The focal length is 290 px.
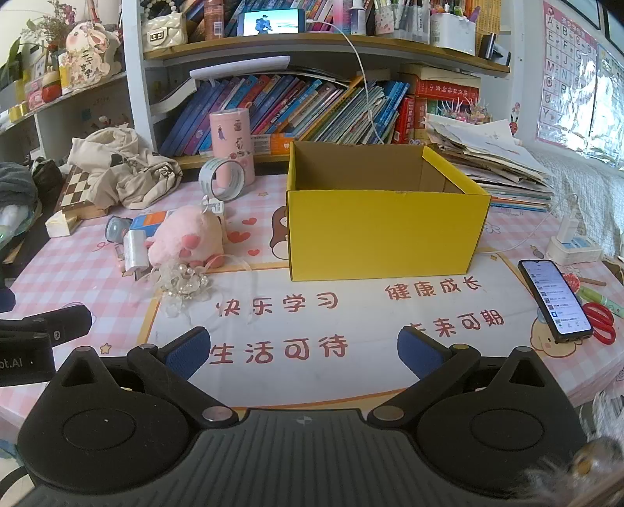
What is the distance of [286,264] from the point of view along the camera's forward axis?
383 mm

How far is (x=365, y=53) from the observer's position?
596mm

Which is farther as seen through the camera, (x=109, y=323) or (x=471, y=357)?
(x=109, y=323)

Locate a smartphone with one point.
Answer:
(553, 298)

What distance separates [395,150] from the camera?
459 mm

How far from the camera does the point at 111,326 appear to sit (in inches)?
11.45

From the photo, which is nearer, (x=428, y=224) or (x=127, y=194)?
(x=428, y=224)

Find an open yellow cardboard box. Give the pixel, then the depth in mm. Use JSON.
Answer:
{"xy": [386, 234], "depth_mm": 313}

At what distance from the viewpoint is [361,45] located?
0.534 meters

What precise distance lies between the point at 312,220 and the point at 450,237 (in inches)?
6.63

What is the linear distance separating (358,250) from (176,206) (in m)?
0.392

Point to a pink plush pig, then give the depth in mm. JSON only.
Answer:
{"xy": [187, 238], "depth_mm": 317}

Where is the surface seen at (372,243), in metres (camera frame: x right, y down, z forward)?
(0.080, -0.018, 0.321)

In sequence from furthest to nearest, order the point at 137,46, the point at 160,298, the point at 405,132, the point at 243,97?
the point at 405,132, the point at 243,97, the point at 137,46, the point at 160,298

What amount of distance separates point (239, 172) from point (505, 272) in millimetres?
501

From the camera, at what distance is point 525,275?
339mm

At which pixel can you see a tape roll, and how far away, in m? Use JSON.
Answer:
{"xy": [221, 179], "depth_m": 0.570}

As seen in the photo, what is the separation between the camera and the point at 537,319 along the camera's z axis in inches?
10.92

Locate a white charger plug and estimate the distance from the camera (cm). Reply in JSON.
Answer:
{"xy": [134, 249], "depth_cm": 33.8}

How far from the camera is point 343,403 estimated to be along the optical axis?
227 mm

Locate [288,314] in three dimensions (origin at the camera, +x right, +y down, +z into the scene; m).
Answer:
(-0.014, 0.059, 0.312)

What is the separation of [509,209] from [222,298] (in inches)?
24.03

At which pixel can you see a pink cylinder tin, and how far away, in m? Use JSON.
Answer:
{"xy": [232, 137], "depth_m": 0.528}
